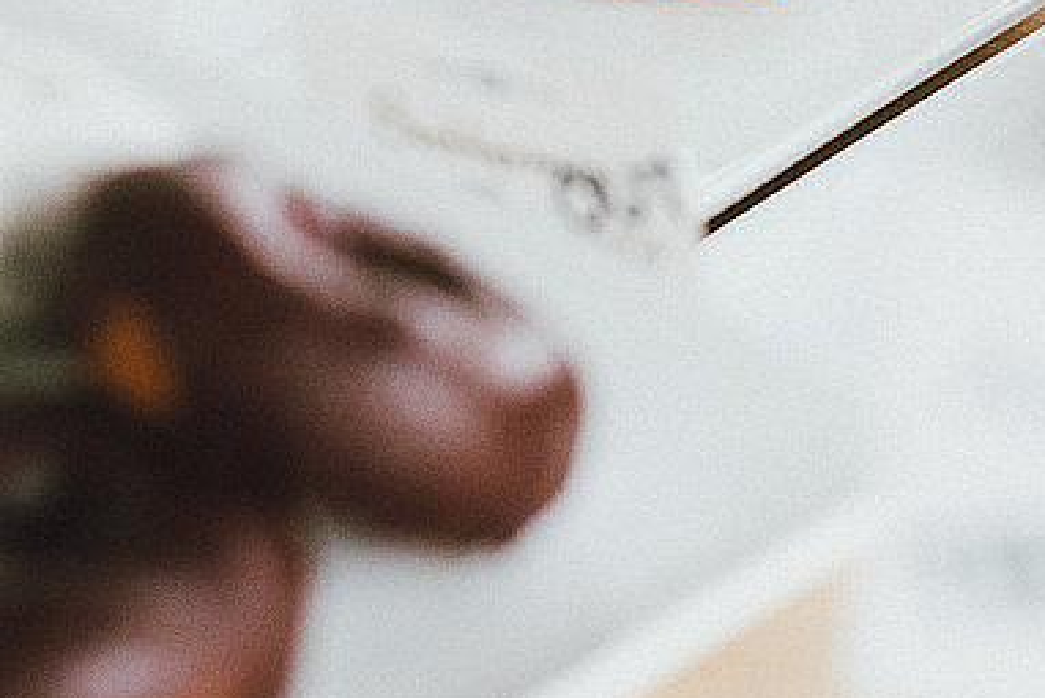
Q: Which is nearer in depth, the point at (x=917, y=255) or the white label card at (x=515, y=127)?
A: the white label card at (x=515, y=127)
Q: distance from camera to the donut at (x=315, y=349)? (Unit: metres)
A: 0.474 m
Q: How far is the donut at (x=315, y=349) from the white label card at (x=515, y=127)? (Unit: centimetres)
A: 5.7 cm
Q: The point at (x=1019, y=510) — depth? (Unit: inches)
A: 20.8 in
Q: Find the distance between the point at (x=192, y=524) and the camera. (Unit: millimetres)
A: 460 mm
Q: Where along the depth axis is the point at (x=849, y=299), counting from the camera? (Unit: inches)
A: 22.8 in
